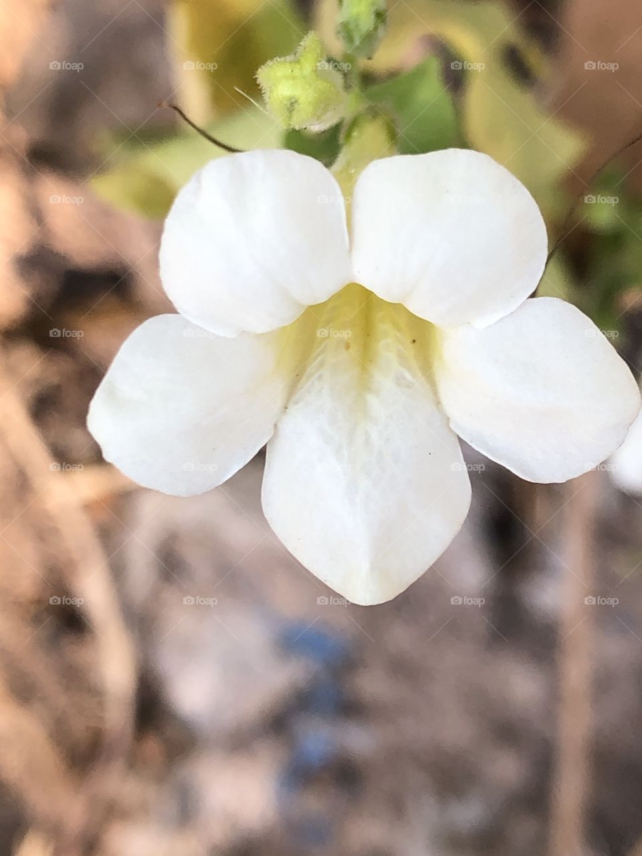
measured depth of the curved dark tendril @ 201,130 = 7.8 cm
the fuzzy green bud @ 304,88 distance to camera = 6.1 cm
lens-to-green leaf @ 177,162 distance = 8.1 cm
pixel 493,696 depth from viewpoint = 10.0 cm
